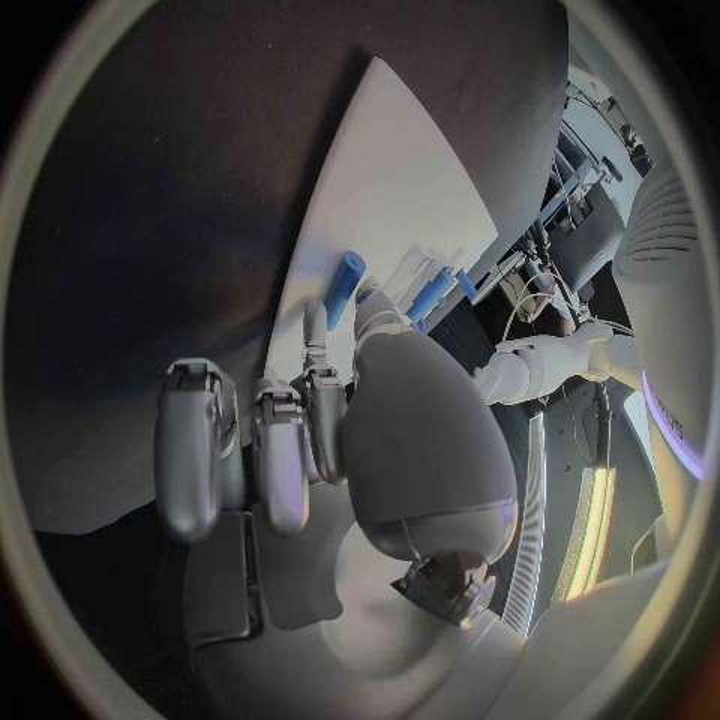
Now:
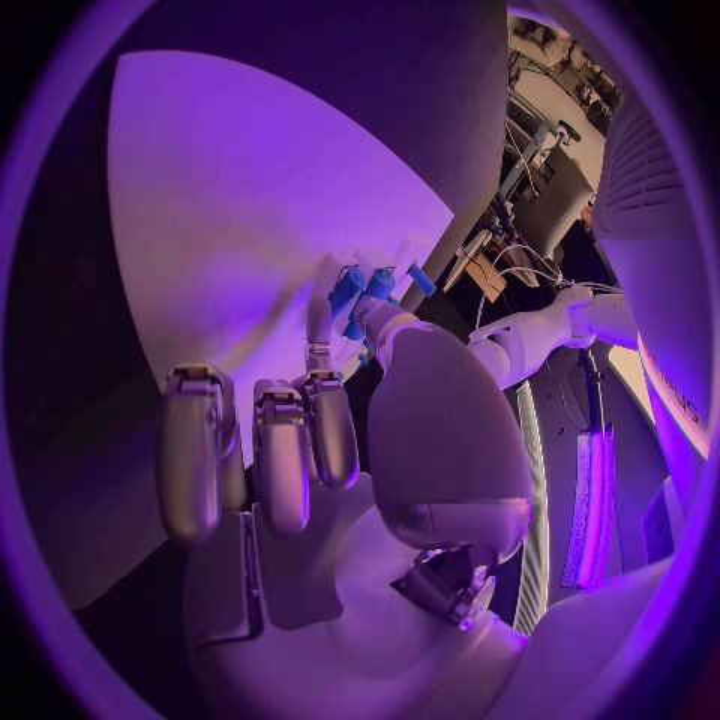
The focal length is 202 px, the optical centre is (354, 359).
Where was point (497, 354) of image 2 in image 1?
[519, 368]
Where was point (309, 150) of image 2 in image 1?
[433, 170]
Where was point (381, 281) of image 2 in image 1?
[447, 275]
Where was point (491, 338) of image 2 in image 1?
[515, 352]
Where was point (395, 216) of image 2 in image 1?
[460, 227]
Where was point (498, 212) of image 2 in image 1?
[535, 237]
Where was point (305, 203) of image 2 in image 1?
[419, 203]
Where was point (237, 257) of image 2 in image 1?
[373, 225]
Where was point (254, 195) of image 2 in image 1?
[399, 188]
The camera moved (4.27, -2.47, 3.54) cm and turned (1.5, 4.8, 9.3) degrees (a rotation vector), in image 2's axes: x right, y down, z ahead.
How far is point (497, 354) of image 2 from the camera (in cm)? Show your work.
In image 1: (519, 368)
Lens distortion: too large to triangulate
Estimated depth ~ 31.5 cm
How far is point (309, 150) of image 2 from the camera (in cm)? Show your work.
In image 1: (433, 170)
Lens distortion: too large to triangulate
Estimated depth ~ 6.5 cm
